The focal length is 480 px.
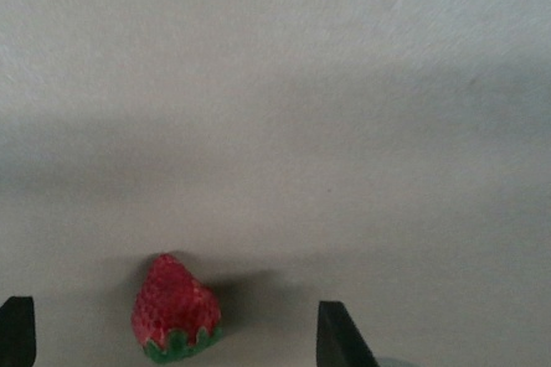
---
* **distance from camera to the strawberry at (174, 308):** 0.16 m.
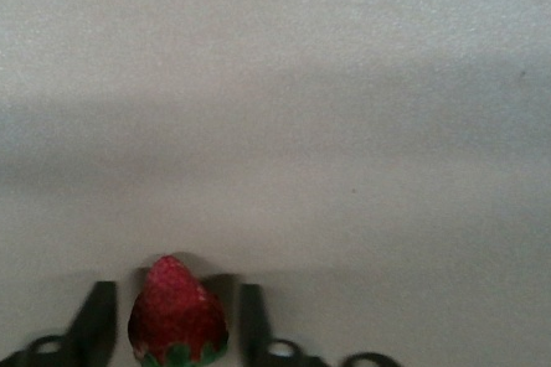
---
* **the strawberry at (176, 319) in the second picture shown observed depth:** 0.14 m.
